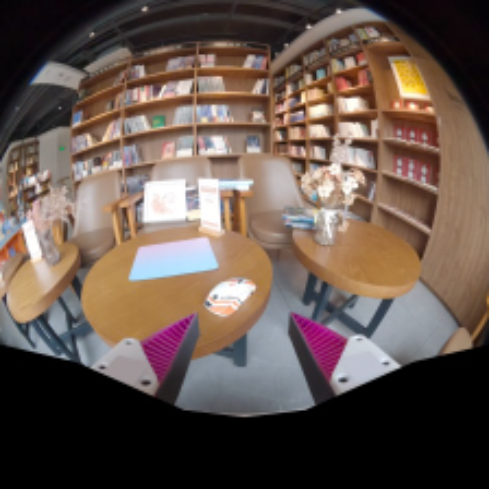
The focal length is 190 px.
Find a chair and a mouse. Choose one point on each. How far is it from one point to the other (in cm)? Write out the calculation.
Chair: at (118, 225), depth ≈ 93.7 cm
Mouse: at (230, 295), depth ≈ 38.0 cm
Difference in the image plane ≈ 73.5 cm
Depth difference = 93.7 - 38.0 = 55.7 cm
Distance = sqrt(difference in the image plane^2 + depth difference^2) = sqrt(73.5^2 + 55.7^2) = 92.2 cm
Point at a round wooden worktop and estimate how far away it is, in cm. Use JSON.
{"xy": [121, 306], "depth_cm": 35.8}
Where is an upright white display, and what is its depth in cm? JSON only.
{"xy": [167, 201], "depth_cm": 115.3}
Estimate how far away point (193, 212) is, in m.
1.166
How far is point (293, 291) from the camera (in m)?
1.134
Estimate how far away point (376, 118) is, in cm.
140.4
